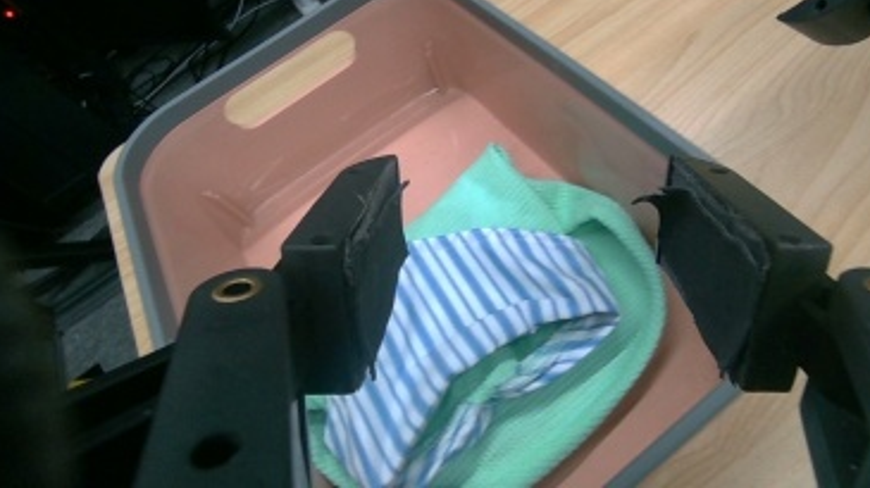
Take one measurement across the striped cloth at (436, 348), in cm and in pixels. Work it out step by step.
Real size ≈ 13.7 cm
Edges: (325, 437), (573, 240)
Size in the image = √((573 - 325)² + (437 - 240)²) = 317 px
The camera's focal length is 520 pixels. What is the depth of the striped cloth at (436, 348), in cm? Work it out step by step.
Distance from the camera = focal length × real size / size in the image = 520 × 13.7 / 317 = 22.5 cm
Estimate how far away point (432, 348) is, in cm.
21.9
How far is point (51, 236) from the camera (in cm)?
120.8
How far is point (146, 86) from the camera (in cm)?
165.5
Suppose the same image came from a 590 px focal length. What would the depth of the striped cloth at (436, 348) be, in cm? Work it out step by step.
Distance from the camera = focal length × real size / size in the image = 590 × 13.7 / 317 = 25.5 cm
